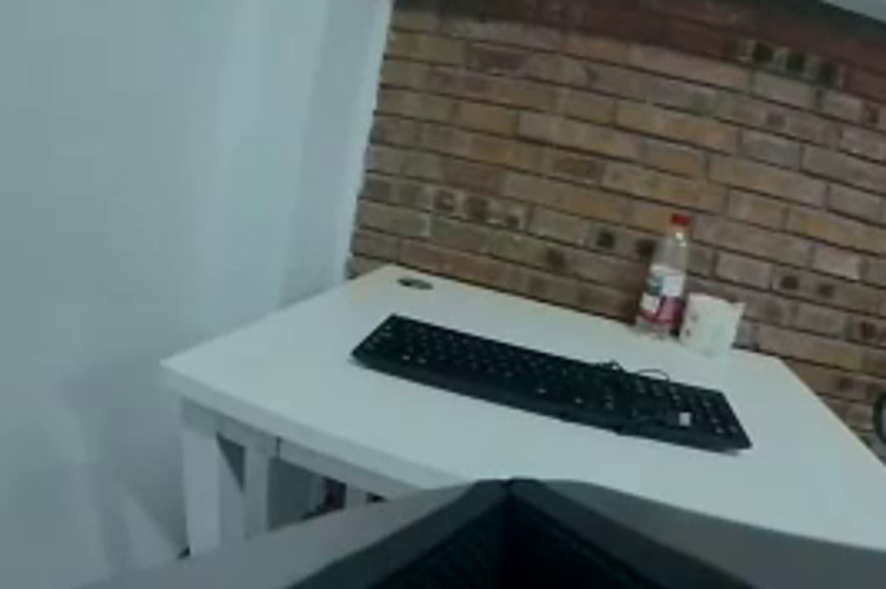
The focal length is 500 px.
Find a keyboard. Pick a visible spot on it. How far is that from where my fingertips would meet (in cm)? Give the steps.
Where the fingertips would meet: pixel (526, 476), depth ≈ 11.0 cm
Keyboard: pixel (547, 381), depth ≈ 54.7 cm
Ahead = object depth - fingertip depth = 54.7 - 11.0 = 43.7 cm
Right of the fingertips ≈ 5.4 cm
Down from the fingertips ≈ 9.9 cm
Straight-line distance = sqrt(ahead^2 + right^2 + down^2) = sqrt(43.7^2 + 5.4^2 + 9.9^2) = 45.1 cm
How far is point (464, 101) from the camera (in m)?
0.957
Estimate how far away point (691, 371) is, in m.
0.742
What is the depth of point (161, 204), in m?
0.701
